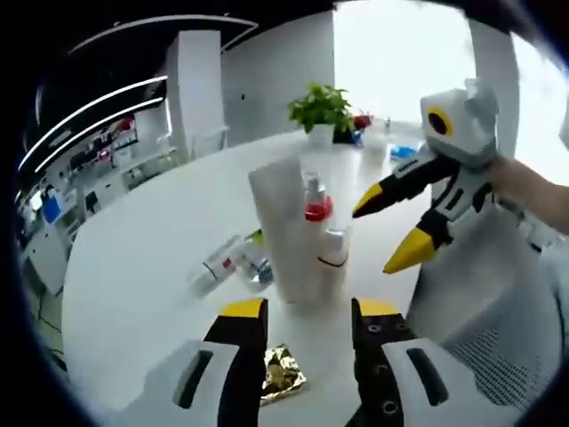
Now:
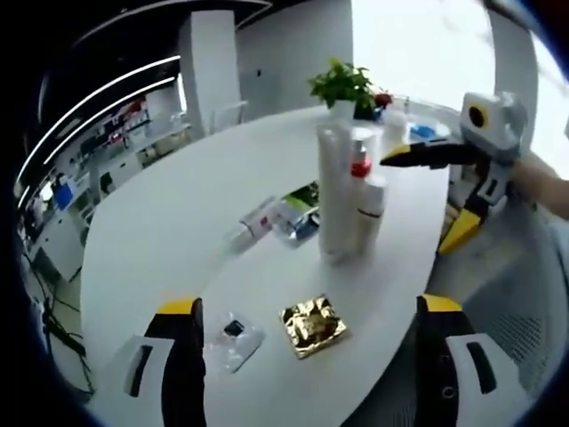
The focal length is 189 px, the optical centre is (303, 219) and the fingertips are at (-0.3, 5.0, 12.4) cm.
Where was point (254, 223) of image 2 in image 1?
[216, 265]
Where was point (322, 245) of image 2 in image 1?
[280, 294]
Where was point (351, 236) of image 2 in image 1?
[313, 285]
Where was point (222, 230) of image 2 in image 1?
[187, 270]
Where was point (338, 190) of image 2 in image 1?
[287, 239]
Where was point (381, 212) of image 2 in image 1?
[344, 260]
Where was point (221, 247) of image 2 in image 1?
[186, 289]
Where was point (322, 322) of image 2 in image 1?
[281, 373]
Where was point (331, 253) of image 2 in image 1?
[291, 302]
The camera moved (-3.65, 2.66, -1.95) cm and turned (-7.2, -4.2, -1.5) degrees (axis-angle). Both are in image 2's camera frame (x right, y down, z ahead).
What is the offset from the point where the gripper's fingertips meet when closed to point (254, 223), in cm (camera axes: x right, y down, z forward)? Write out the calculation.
Match in image 1: (216, 265)
Lens distortion: too large to triangulate
Depth by eye ≈ 29.2 cm
Right of the camera ≈ -7.8 cm
Down from the camera ≈ 0.7 cm
Offset = (right, down, depth) − fingertips = (-7.8, 0.7, 29.2) − (-0.3, 5.0, 12.4) = (-7.5, -4.3, 16.8) cm
Would the fingertips close on that exact spot? no
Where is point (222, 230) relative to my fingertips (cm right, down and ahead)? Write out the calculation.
Match in image 1: (187, 270)
Lens distortion: too large to triangulate
Depth by eye ≈ 31.9 cm
Right of the camera ≈ -14.6 cm
Down from the camera ≈ 2.1 cm
Offset = (right, down, depth) − fingertips = (-14.6, 2.1, 31.9) − (-0.3, 5.0, 12.4) = (-14.3, -2.9, 19.5) cm
Would the fingertips close on that exact spot? no
